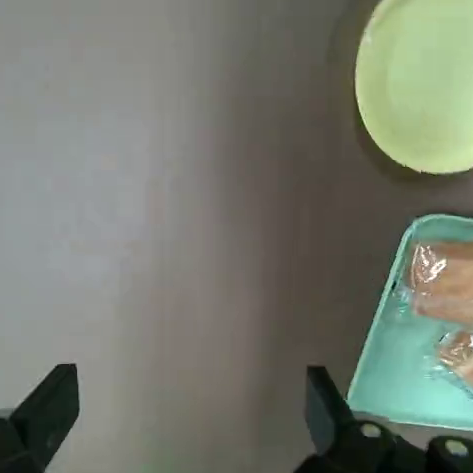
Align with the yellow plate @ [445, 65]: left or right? Right
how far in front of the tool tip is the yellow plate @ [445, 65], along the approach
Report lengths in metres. 0.225 metres
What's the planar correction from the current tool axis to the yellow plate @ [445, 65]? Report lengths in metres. Right by 0.216 metres; up by 0.189 metres
